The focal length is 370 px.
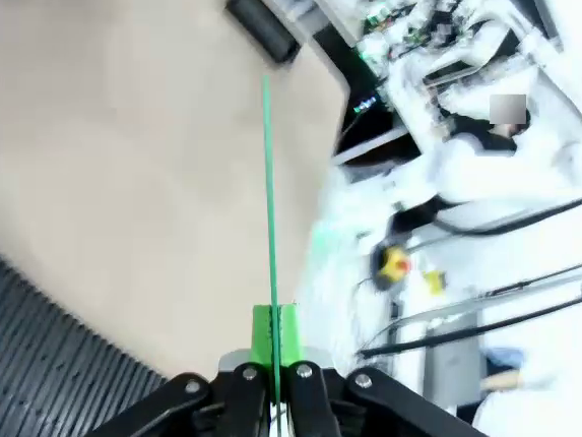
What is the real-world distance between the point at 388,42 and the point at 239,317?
1.797m

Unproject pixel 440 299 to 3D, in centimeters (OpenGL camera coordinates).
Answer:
(56.1, -29.9, -128.2)

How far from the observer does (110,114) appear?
1.224ft

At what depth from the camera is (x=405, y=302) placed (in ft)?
3.720

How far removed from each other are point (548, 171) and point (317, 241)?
0.585m

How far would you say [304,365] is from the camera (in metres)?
0.110

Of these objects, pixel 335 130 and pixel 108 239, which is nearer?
pixel 108 239

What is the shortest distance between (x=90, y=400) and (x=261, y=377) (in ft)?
0.758

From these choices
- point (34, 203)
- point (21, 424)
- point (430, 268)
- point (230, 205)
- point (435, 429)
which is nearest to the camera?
point (435, 429)

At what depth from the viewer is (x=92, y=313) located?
0.973 ft

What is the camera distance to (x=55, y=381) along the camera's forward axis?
8.99 inches

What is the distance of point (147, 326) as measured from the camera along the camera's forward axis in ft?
1.110

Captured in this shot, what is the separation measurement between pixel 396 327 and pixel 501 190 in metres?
0.471

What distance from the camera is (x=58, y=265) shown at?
28.3 cm

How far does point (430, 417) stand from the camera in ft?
0.274

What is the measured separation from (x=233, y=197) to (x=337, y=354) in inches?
19.89

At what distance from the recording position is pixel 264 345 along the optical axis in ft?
0.413

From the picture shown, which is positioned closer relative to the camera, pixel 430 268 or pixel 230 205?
pixel 230 205

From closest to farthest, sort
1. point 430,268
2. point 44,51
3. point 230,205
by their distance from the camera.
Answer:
point 44,51, point 230,205, point 430,268

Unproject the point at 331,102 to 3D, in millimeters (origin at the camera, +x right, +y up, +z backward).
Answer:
(98, 279, -851)

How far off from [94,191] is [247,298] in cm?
22.9

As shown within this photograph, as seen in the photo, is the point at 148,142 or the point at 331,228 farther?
the point at 331,228

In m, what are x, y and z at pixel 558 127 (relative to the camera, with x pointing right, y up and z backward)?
(0.642, 0.221, -0.701)
